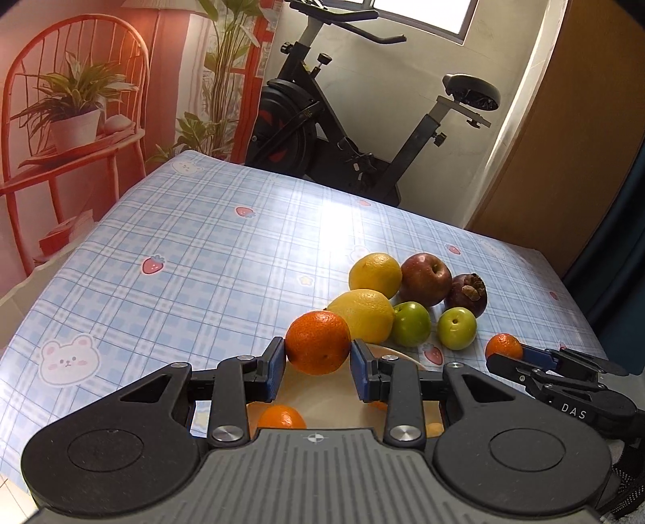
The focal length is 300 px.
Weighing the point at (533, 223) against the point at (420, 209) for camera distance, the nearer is the point at (533, 223).
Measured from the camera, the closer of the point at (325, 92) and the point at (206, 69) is the point at (206, 69).
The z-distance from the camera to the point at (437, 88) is 1.03 metres.
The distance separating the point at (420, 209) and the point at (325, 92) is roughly 0.73 metres.
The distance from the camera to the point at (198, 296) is 0.28 metres.
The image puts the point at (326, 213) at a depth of 0.46 metres.
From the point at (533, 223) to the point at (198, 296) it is 0.76 metres.
